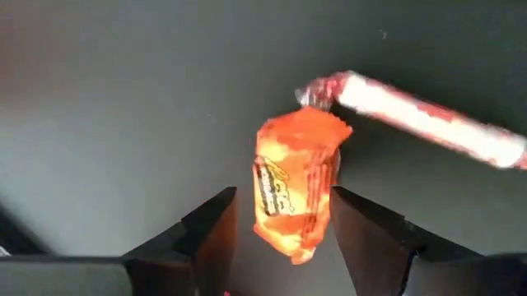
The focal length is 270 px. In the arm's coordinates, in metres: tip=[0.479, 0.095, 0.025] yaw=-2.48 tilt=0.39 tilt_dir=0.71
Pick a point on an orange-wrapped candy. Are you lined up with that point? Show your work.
Orange-wrapped candy: at (292, 189)
Going straight down, the gripper lands at: (290, 197)
Error right in the picture ≈ 0.000 m
Error up in the picture ≈ 0.004 m
Picture right, in the arm's axes = (cos(yaw), sin(yaw)) = (cos(-2.48), sin(-2.48)) = (-0.789, -0.614)
Picture up, in the arm's axes = (-sin(yaw), cos(yaw)) = (0.614, -0.789)
Move = error right × picture right + error up × picture up = 0.000 × (-0.789, -0.614) + 0.004 × (0.614, -0.789) = (0.002, -0.003) m
Goal = tip + move = (0.479, 0.095) + (0.002, -0.003) = (0.481, 0.092) m
Distance to move = √(0.002² + (-0.003)²) = 0.004 m
Lined up (within 0.02 m)? 0.004 < 0.02, so yes
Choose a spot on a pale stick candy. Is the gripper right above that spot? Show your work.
Pale stick candy: at (420, 119)
Going straight down, the gripper lands at: (290, 197)
Error right in the picture ≈ 0.042 m
Error up in the picture ≈ 0.034 m
Picture right, in the arm's axes = (cos(yaw), sin(yaw)) = (cos(-2.48), sin(-2.48)) = (-0.789, -0.614)
Picture up, in the arm's axes = (-sin(yaw), cos(yaw)) = (0.614, -0.789)
Move = error right × picture right + error up × picture up = 0.042 × (-0.789, -0.614) + 0.034 × (0.614, -0.789) = (-0.012, -0.053) m
Goal = tip + move = (0.479, 0.095) + (-0.012, -0.053) = (0.467, 0.042) m
Distance to move = √((-0.012)² + (-0.053)²) = 0.054 m
Lined up (within 0.02 m)? 0.054 ≥ 0.02, so no
